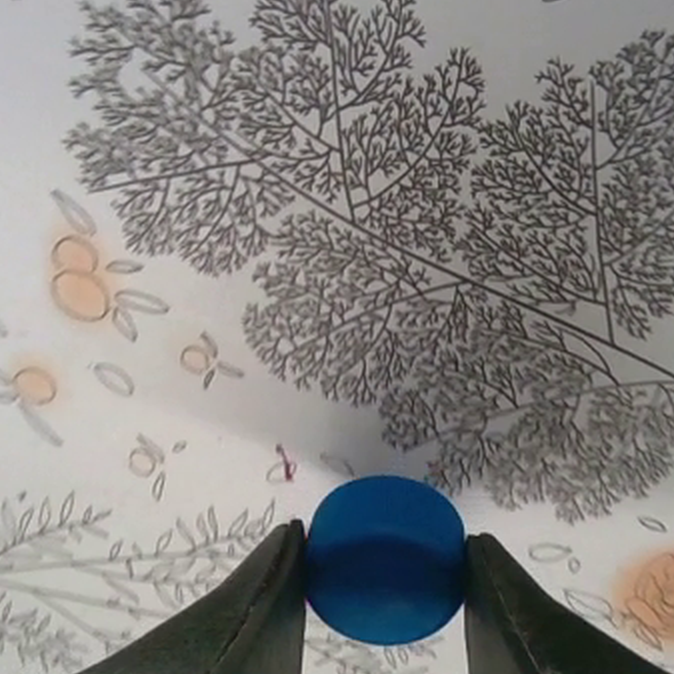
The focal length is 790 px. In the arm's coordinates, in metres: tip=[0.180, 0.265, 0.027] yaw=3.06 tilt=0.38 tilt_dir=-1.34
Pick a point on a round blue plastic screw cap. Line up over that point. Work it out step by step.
Round blue plastic screw cap: at (385, 537)
Where the gripper would land: (386, 545)
Error right in the picture ≈ 0.001 m
Error up in the picture ≈ 0.009 m
Picture right, in the arm's axes = (cos(yaw), sin(yaw)) = (cos(3.06), sin(3.06)) = (-0.997, 0.082)
Picture up, in the arm's axes = (-sin(yaw), cos(yaw)) = (-0.082, -0.997)
Move = error right × picture right + error up × picture up = 0.001 × (-0.997, 0.082) + 0.009 × (-0.082, -0.997) = (-0.002, -0.009) m
New position = tip + move = (0.180, 0.265) + (-0.002, -0.009) = (0.178, 0.256) m
Length of the move = √((-0.002)² + (-0.009)²) = 0.009 m
Lined up to begin with (within 0.02 m)? 0.009 < 0.02, so yes
